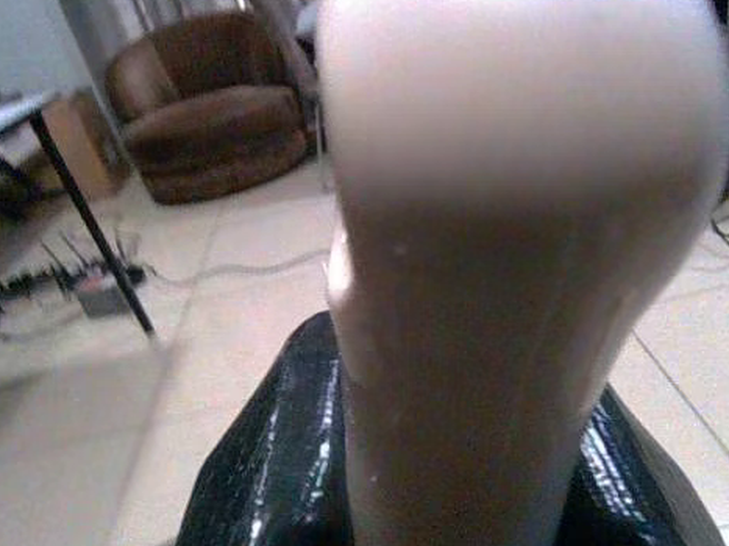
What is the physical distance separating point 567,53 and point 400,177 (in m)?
0.015

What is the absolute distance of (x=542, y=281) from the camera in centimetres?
5.0

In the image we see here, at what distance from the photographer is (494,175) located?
0.046 m

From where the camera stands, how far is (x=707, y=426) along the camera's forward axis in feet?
3.236

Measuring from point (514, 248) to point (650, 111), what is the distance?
14 millimetres

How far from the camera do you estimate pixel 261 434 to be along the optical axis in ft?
0.207

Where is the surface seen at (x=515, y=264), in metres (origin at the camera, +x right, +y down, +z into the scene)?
(0.011, -0.001, 0.049)

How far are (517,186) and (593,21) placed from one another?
14mm

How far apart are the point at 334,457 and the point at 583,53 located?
0.132 feet

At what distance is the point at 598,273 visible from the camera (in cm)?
5.1

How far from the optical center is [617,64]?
0.047 m

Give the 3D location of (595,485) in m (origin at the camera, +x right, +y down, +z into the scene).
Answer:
(0.021, 0.020, 0.059)

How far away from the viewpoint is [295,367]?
0.223 feet

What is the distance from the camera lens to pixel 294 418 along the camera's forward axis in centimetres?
6.2

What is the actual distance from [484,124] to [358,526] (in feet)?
0.124

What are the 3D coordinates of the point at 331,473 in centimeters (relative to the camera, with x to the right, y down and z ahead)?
(-0.3, 1.8, 5.8)

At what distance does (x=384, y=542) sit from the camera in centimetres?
5.7
